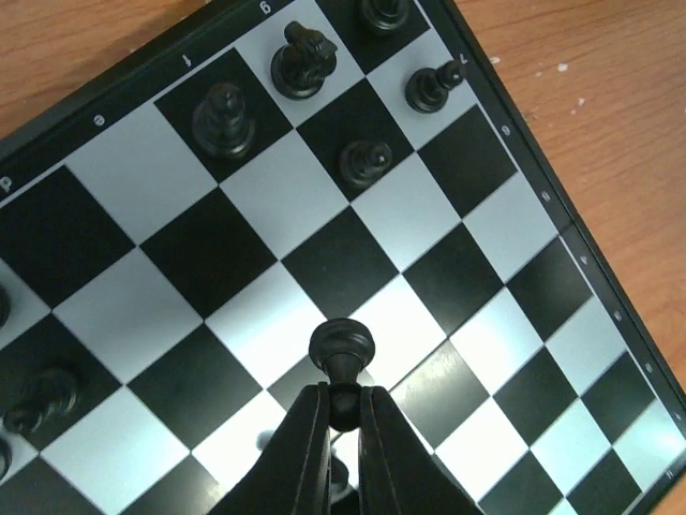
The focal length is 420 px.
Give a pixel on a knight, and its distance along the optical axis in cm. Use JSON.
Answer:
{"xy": [302, 59], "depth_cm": 11.9}

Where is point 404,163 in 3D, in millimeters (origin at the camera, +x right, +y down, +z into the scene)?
(23, -34, 151)

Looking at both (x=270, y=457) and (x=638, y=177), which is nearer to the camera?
(x=270, y=457)

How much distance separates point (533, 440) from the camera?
17.5cm

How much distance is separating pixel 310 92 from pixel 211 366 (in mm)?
95

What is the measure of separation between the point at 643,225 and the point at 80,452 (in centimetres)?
25.3

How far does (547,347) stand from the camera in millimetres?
173

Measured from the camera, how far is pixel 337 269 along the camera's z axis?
14.7cm

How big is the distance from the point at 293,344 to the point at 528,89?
0.482 feet

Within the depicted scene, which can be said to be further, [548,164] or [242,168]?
[548,164]

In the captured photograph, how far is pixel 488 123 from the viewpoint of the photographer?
0.521 feet

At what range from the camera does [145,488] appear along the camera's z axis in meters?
0.136

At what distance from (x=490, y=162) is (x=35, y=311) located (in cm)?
16.2

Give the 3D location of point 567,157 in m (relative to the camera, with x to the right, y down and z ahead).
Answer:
(0.103, -0.046, 0.188)

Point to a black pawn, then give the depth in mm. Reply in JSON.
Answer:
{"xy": [341, 346], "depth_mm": 95}

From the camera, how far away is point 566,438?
7.06 inches

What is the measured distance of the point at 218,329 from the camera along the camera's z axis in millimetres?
138

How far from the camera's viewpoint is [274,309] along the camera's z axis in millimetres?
143

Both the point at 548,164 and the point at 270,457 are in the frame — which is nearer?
the point at 270,457
